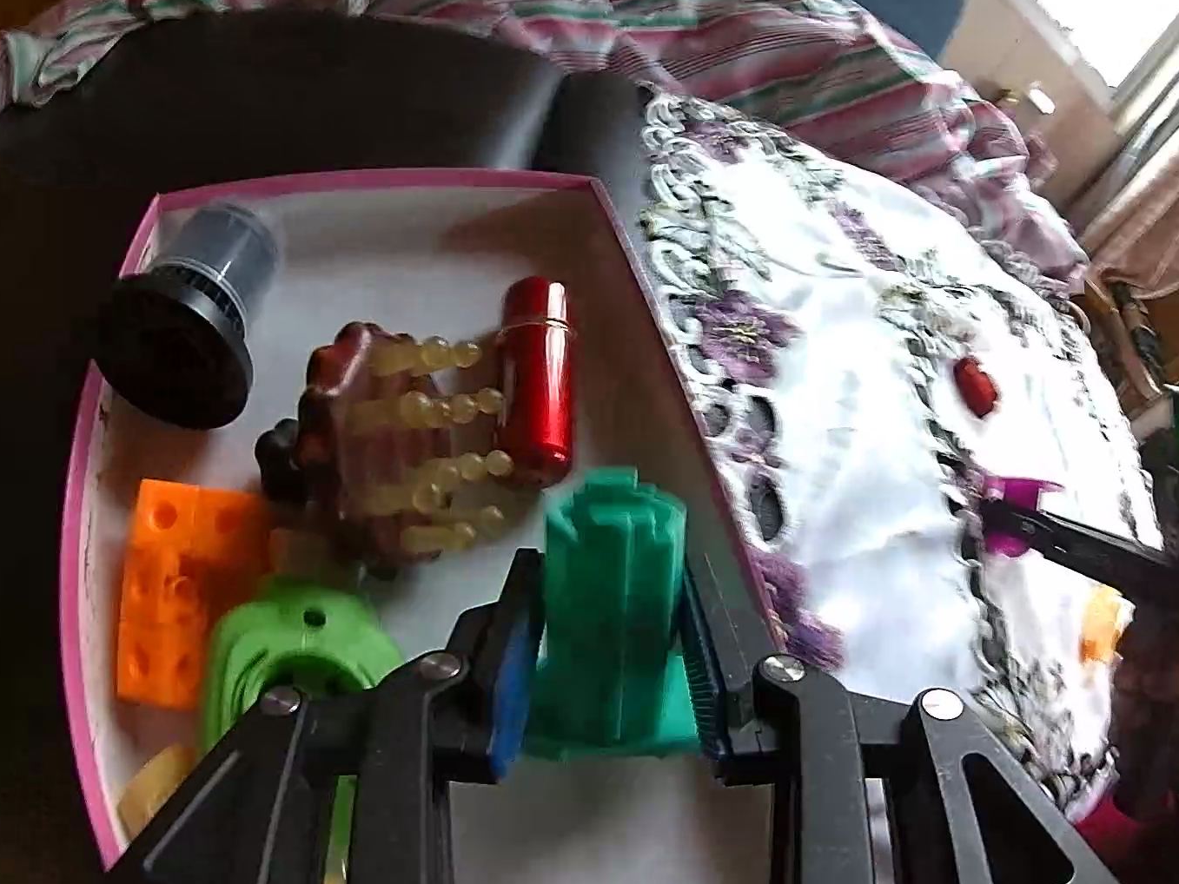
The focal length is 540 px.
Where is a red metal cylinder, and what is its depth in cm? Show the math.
Pixel: (537, 373)
Edges: (501, 380), (572, 382)
Span in the image = √((572 − 501)² + (382 − 380)²) = 71 px
Physical span ≈ 2.2 cm
Distance = focal length × physical span ÷ span in the image = 540 × 2.2 ÷ 71 = 16.7 cm
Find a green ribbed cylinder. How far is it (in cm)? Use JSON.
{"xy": [613, 599], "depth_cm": 9.7}
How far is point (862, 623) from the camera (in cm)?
18.8
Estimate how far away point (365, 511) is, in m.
0.103
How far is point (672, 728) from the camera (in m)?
0.100
